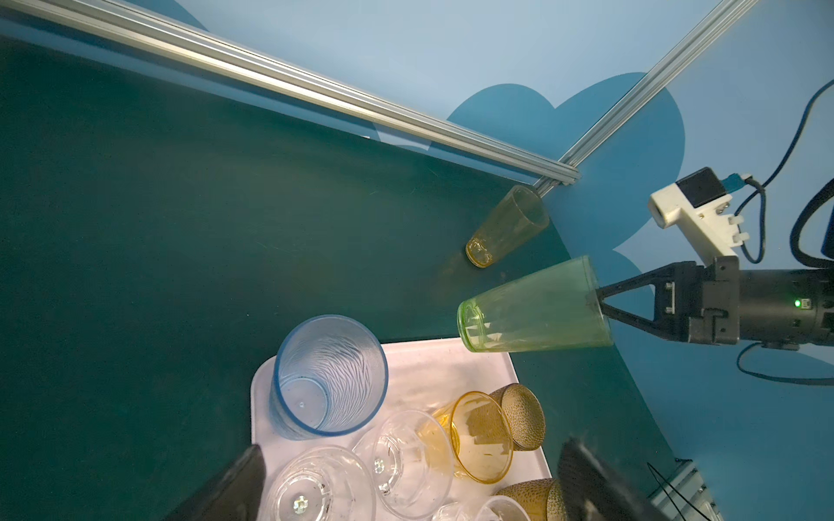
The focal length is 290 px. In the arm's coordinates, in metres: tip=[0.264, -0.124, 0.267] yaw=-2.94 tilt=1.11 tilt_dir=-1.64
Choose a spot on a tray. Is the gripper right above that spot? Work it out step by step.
Tray: pixel (435, 370)
Going straight down, the gripper lands at: (286, 480)
Gap right in the picture ≈ 0.174 m
Gap up in the picture ≈ 0.124 m
Picture right, in the arm's axes = (cos(yaw), sin(yaw)) = (cos(-2.94), sin(-2.94)) = (-0.980, -0.200)
Picture up, in the arm's axes = (-sin(yaw), cos(yaw)) = (0.200, -0.980)
Move = gap right · picture right + gap up · picture up = 0.174 · (-0.980, -0.200) + 0.124 · (0.200, -0.980) = (-0.146, -0.156) m
New position = tip + move = (0.264, -0.124) + (-0.146, -0.156) = (0.118, -0.280) m
Distance to move = √((-0.146)² + (-0.156)²) = 0.214 m
Lined up (within 0.02 m)? 0.214 ≥ 0.02, so no
